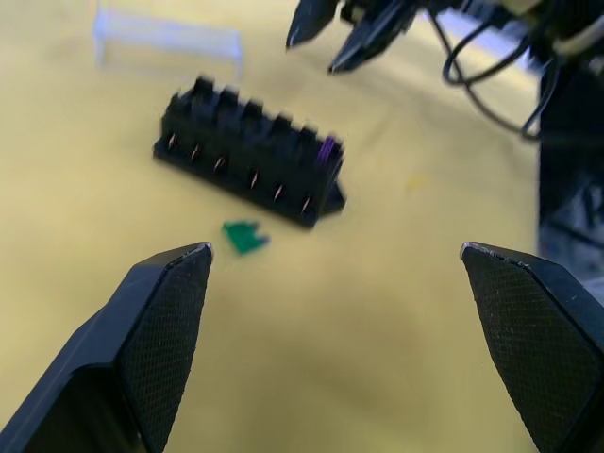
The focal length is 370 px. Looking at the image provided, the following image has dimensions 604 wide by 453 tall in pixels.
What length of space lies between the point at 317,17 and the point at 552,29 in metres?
0.193

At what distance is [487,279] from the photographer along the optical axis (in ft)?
0.295

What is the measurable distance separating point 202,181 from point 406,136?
16.5cm

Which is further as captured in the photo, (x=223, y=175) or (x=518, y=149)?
(x=518, y=149)

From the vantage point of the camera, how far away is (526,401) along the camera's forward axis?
0.074 meters

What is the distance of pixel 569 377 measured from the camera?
62mm

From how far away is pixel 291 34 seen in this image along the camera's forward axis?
0.205 m

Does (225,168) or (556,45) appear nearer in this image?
(225,168)

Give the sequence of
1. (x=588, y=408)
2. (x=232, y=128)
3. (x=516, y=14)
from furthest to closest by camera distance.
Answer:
(x=516, y=14) → (x=232, y=128) → (x=588, y=408)

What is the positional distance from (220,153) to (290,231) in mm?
55

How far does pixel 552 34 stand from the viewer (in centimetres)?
27.7

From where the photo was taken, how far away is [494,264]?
8.6 centimetres

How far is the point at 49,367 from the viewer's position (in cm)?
5.6

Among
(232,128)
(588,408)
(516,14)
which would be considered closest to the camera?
(588,408)

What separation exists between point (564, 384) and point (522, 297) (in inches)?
0.69

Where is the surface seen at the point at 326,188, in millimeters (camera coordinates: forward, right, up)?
(195, 12, 17)

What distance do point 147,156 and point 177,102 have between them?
4.1cm

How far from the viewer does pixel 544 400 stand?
0.224 ft

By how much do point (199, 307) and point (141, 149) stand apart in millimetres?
153

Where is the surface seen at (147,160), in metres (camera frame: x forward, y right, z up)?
(0.211, -0.088, 0.034)

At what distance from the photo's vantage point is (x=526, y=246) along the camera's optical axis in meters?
0.243

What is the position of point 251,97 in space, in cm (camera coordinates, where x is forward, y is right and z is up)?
(26.1, -3.6, 8.7)

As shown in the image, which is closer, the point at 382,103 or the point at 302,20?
the point at 302,20
